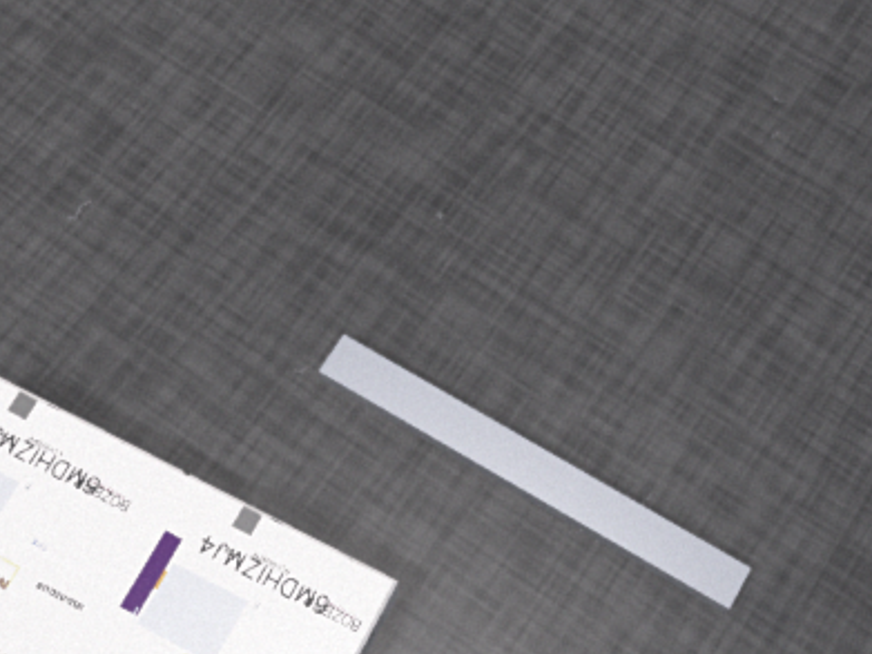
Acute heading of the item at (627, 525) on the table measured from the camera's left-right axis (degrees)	31
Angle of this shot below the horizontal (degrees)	69
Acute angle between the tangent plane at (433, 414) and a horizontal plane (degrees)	0
